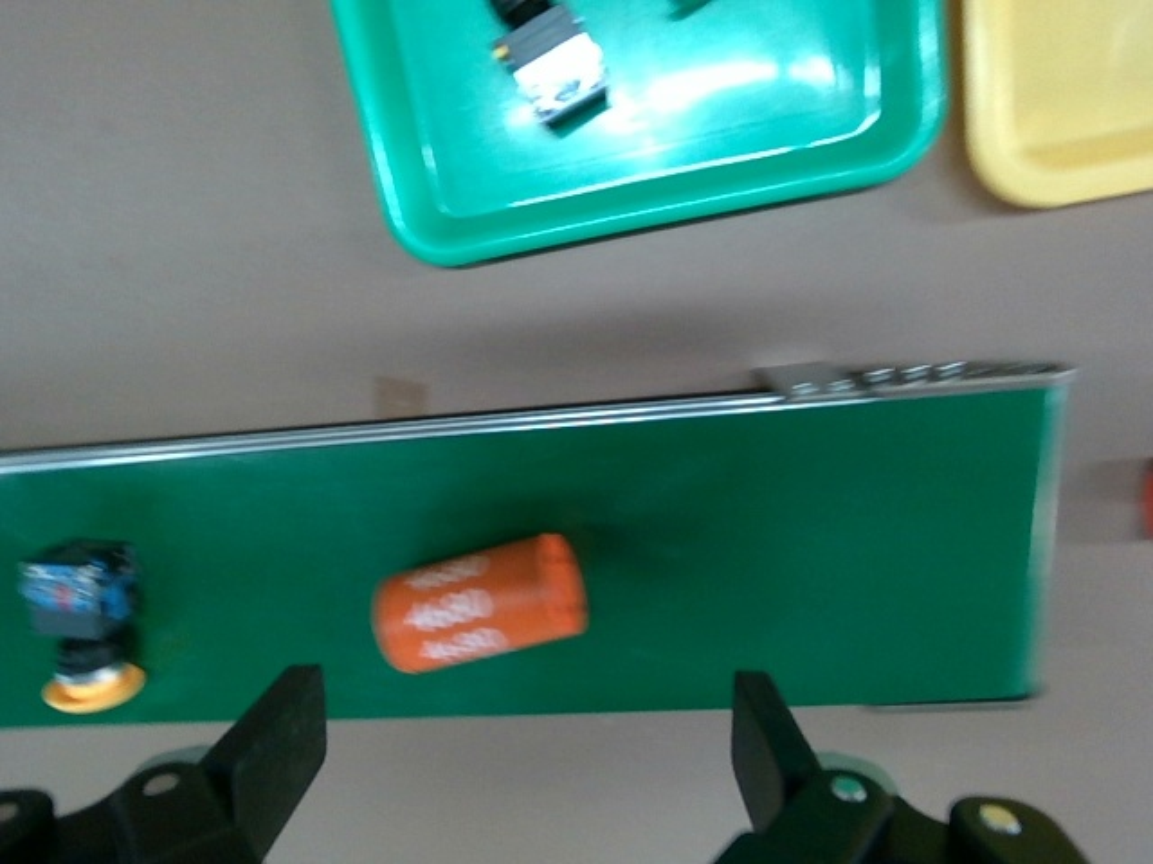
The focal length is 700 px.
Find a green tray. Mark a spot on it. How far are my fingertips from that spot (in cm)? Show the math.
Where the fingertips would meet: pixel (535, 688), depth ≈ 16.4 cm
Green tray: pixel (750, 103), depth ≈ 32.0 cm
Forward = object depth - fingertip depth = 32.0 - 16.4 = 15.6 cm
Right of the fingertips ≈ 8.9 cm
Down from the fingertips ≈ -21.3 cm
Distance = √(forward² + right² + down²) = √(15.6² + 8.9² + (-21.3)²) = 27.9 cm
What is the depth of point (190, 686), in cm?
36.2
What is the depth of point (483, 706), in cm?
34.8
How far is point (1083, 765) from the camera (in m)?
0.407
